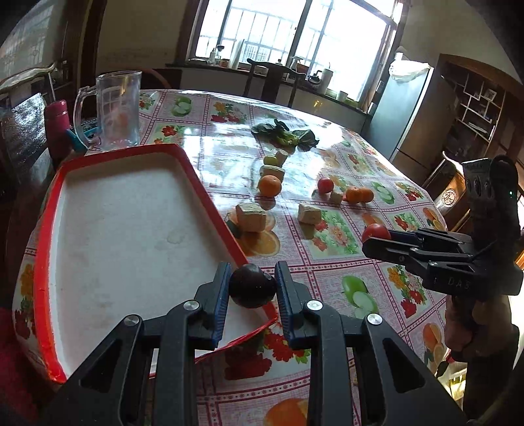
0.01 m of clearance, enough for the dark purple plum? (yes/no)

no

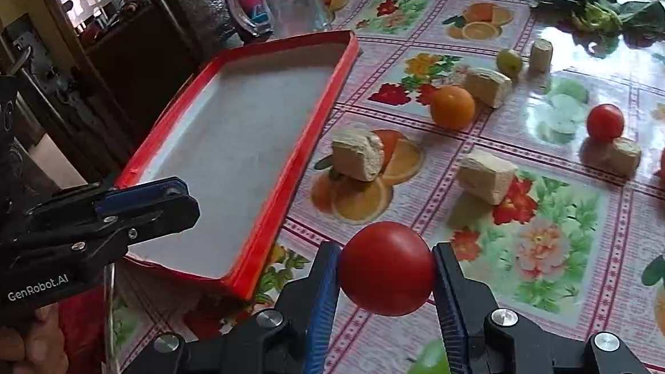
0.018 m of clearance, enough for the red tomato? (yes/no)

no

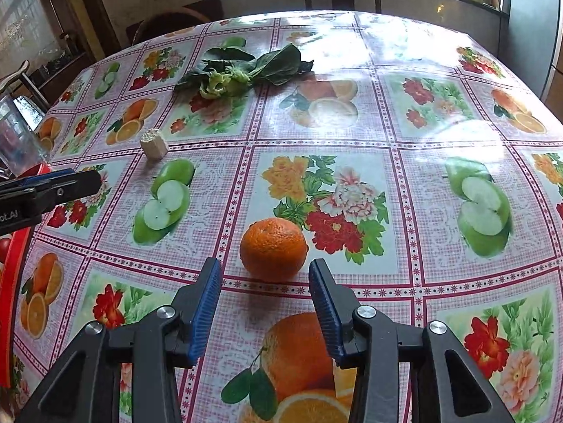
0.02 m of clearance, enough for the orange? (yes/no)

no

